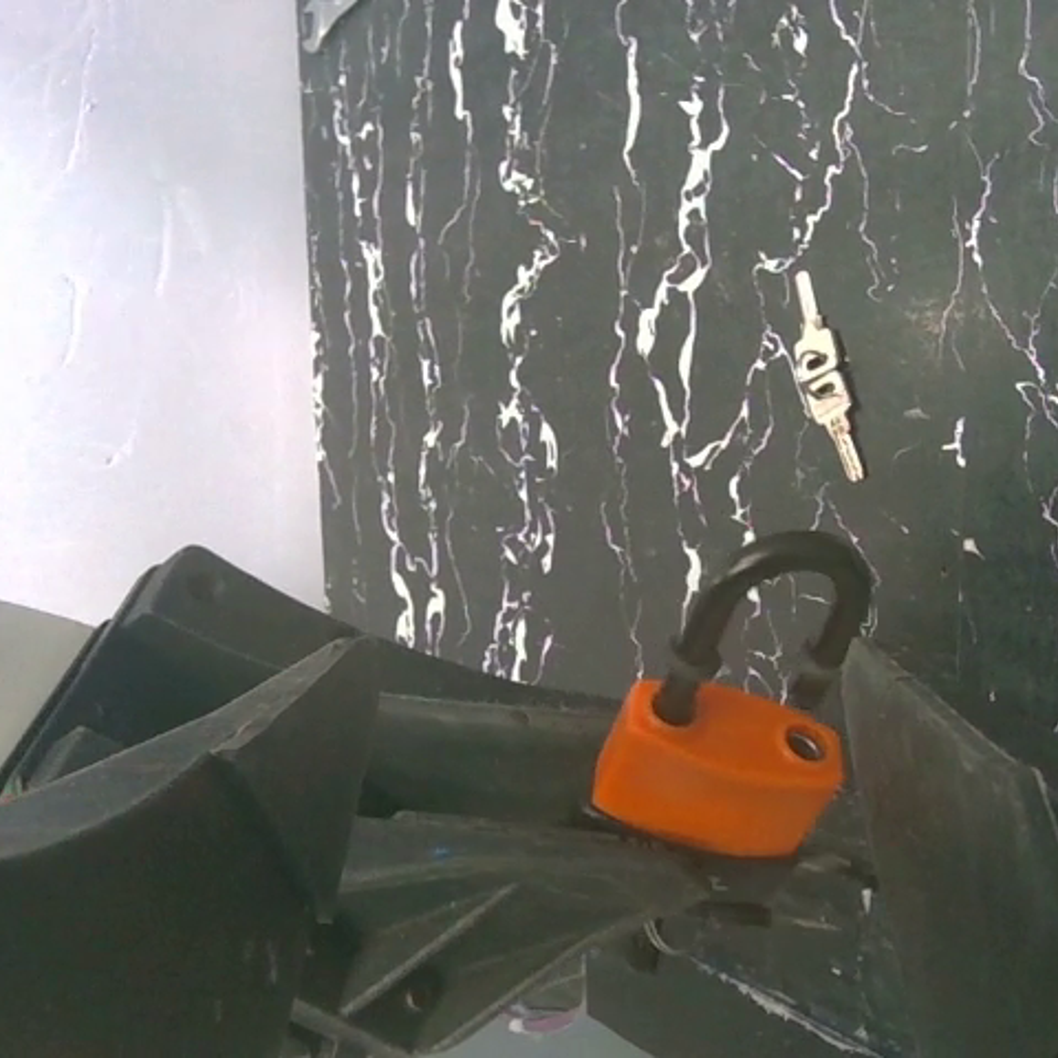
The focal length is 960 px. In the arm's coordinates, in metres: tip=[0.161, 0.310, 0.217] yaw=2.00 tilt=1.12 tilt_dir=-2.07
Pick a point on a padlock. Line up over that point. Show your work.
Padlock: at (719, 763)
Where the gripper would land: (701, 646)
Error right in the picture ≈ -0.002 m
Error up in the picture ≈ -0.022 m
Picture right, in the arm's axes = (cos(yaw), sin(yaw)) = (cos(2.00), sin(2.00)) = (-0.416, 0.909)
Picture up, in the arm's axes = (-sin(yaw), cos(yaw)) = (-0.909, -0.416)
Move = error right × picture right + error up × picture up = -0.002 × (-0.416, 0.909) + (-0.022) × (-0.909, -0.416) = (0.021, 0.007) m
Goal = tip + move = (0.161, 0.310) + (0.021, 0.007) = (0.182, 0.317) m
Distance to move = √(0.021² + 0.007²) = 0.022 m
Lined up to begin with (within 0.02 m)? 0.022 ≥ 0.02, so no
